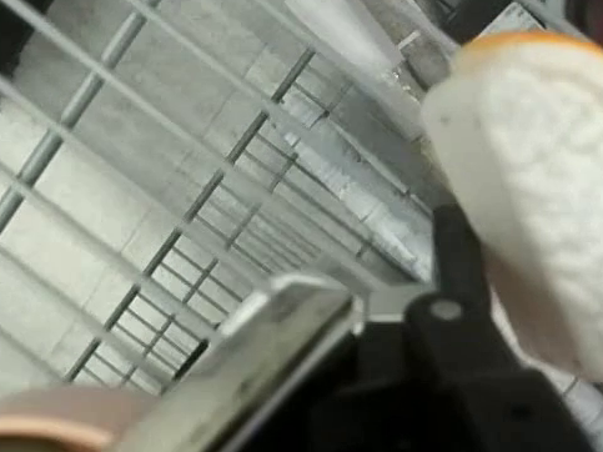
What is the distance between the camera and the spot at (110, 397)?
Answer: Approx. 221 millimeters.
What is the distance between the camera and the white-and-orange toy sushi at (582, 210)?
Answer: Approx. 141 millimeters.
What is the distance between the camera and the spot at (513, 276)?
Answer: Approx. 150 millimeters.
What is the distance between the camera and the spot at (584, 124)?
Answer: Approx. 142 millimeters.
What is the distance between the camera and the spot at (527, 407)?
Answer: Approx. 98 millimeters.
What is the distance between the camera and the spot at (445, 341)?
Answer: Approx. 119 millimeters.
